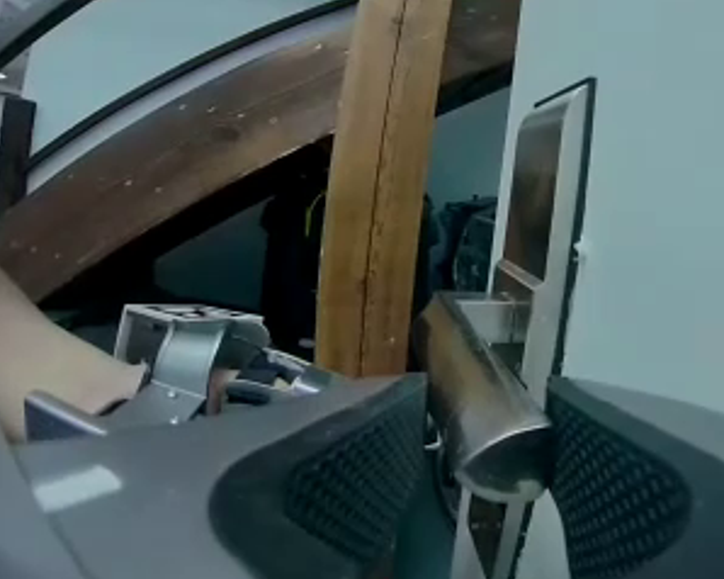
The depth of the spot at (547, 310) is 0.165 meters.
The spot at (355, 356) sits 0.632 meters from the camera.
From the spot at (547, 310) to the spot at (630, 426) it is 0.111 meters.
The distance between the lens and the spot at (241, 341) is 0.225 meters.
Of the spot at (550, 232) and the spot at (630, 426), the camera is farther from the spot at (550, 232).
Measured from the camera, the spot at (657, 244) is 0.100 meters away.
